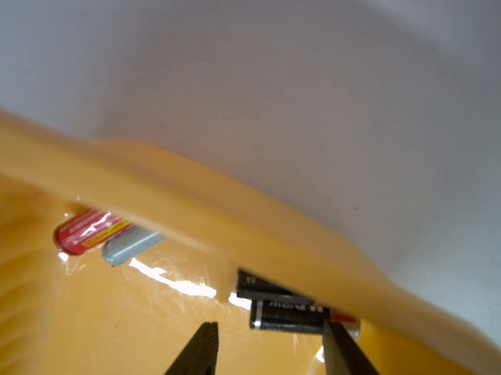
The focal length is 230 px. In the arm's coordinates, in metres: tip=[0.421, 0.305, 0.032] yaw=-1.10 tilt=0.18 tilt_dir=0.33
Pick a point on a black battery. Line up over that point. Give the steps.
Black battery: at (286, 316)
Spot straight below the gripper: (268, 334)
Gap right in the image ≈ 0.008 m
Gap up in the image ≈ 0.008 m
Image right, in the arm's axes = (cos(yaw), sin(yaw)) = (cos(-1.10), sin(-1.10)) = (0.454, -0.891)
Image up, in the arm's axes = (-sin(yaw), cos(yaw)) = (0.891, 0.454)
Move = gap right * image right + gap up * image up = 0.008 * (0.454, -0.891) + 0.008 * (0.891, 0.454) = (0.011, -0.003) m
Target = tip + move = (0.421, 0.305) + (0.011, -0.003) = (0.432, 0.302) m
Length of the move = sqrt(0.011^2 + (-0.003)^2) = 0.011 m
Lined up before the move (within 0.02 m)? 0.011 < 0.02, so yes
